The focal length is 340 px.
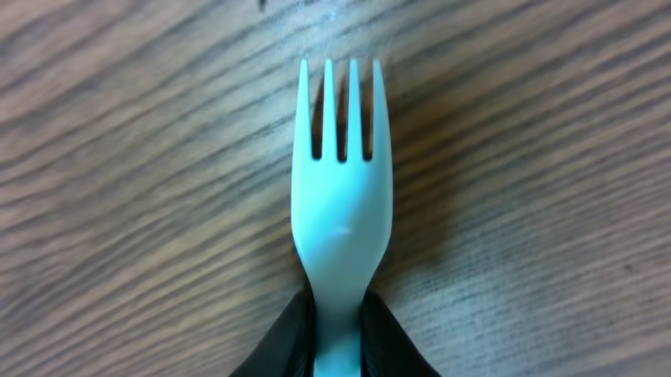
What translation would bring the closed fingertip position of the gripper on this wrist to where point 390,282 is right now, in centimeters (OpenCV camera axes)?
(1.7, -0.7, 0.4)

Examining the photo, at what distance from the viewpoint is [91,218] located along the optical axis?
0.102 m

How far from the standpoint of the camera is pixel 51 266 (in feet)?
0.356

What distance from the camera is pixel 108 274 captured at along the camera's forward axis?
10.7 cm

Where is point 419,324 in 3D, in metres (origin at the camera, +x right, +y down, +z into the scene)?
(0.026, 0.041, 0.102)

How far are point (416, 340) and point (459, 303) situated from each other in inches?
0.71

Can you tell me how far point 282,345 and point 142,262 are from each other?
65mm

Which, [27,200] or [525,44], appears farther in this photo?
[27,200]

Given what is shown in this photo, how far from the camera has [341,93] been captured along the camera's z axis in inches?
3.32

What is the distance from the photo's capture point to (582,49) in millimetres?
77

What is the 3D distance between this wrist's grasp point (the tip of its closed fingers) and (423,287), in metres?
0.027

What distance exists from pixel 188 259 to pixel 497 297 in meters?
0.092

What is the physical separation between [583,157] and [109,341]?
15.4cm

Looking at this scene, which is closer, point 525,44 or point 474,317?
point 525,44

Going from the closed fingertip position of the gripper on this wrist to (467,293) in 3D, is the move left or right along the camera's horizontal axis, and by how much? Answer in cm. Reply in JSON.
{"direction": "right", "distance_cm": 3.9}

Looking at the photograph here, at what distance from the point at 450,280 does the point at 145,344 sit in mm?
102

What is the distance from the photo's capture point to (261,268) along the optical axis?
0.333 feet

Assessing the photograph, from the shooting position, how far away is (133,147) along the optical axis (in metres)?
0.094

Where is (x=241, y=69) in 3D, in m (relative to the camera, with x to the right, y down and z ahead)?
(-0.023, -0.030, 0.086)

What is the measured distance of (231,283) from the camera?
0.104 metres

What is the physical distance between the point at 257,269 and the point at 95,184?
5.3cm

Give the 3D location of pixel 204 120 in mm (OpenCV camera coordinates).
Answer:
(-34, -18, 90)

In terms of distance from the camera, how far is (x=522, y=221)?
90 millimetres

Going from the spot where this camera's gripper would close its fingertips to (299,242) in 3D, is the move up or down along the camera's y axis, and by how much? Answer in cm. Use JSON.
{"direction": "up", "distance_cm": 2.1}
